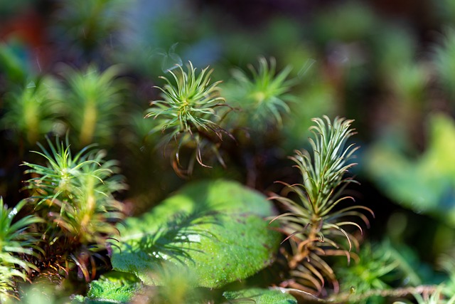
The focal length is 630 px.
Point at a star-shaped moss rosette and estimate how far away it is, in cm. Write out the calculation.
Position in the image: (189, 114)
Edges: (188, 64), (190, 171)
Span in the image = √((190 - 188)² + (171 - 64)²) = 107 px
Real span ≈ 2.0 cm
Depth = focal length · real span / span in the image = 630 · 2.0 / 107 = 11.8 cm
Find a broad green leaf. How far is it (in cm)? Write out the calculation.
Position in the image: (201, 236)
Edges: (114, 250), (268, 224)
Span in the image = √((268 - 114)² + (250 - 224)²) = 156 px
Real span ≈ 2.9 cm
Depth = focal length · real span / span in the image = 630 · 2.9 / 156 = 11.7 cm
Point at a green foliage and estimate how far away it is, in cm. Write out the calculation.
Position in the image: (320, 205)
Edges: (308, 289), (335, 118)
Span in the image = √((335 - 308)² + (289 - 118)²) = 173 px
Real span ≈ 3.2 cm
Depth = focal length · real span / span in the image = 630 · 3.2 / 173 = 11.7 cm
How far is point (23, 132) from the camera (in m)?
0.132
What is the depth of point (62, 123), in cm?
13.8
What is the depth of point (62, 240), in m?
0.115
